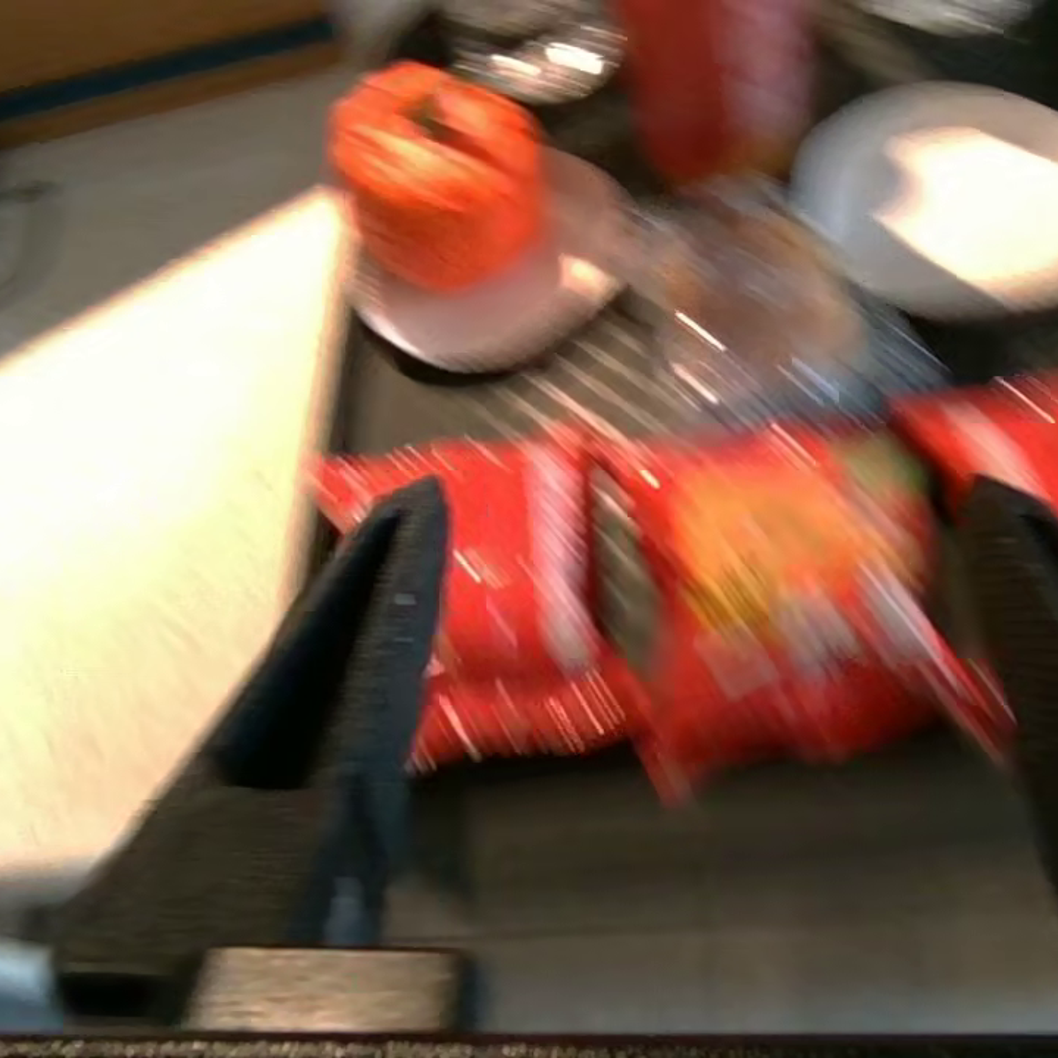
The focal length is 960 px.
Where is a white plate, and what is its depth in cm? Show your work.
Position in the image: (481, 328)
Opposite edges: (389, 340), (627, 205)
Span in the image = sqrt((627 - 389)**2 + (340 - 205)**2) = 274 px
Physical span ~ 10.6 cm
Depth = focal length * physical span / span in the image = 960 * 10.6 / 274 = 37.1 cm
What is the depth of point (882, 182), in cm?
35.6
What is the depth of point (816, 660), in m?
0.24
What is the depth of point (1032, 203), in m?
0.34
